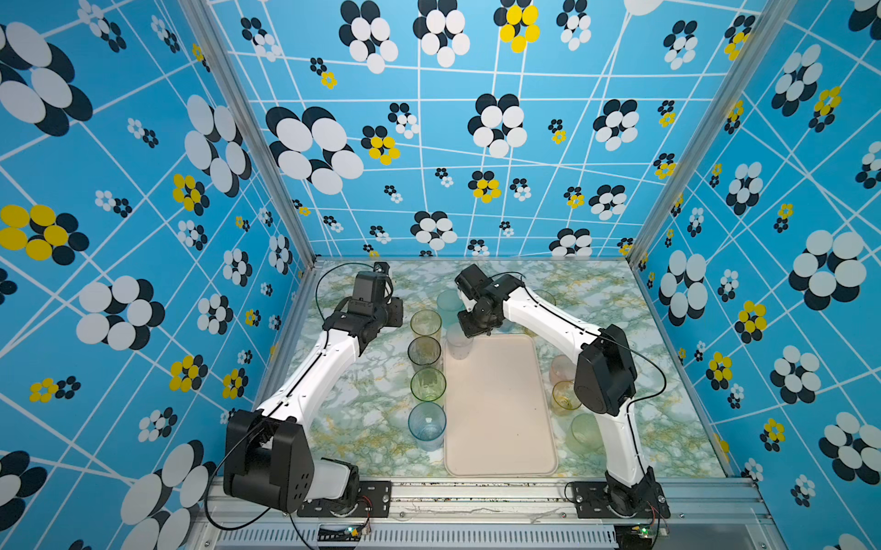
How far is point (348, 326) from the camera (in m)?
0.587
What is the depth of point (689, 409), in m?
0.888
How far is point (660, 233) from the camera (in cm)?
110.9
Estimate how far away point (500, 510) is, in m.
0.744
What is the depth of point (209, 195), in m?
0.763
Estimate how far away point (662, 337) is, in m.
1.058
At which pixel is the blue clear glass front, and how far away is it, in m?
(426, 425), 0.855 m
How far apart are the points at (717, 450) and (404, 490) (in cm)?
79.0
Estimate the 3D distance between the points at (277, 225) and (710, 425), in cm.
137.1
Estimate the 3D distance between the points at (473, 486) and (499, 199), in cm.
81.3
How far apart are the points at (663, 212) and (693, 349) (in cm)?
42.8
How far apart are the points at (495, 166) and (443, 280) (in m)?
0.405
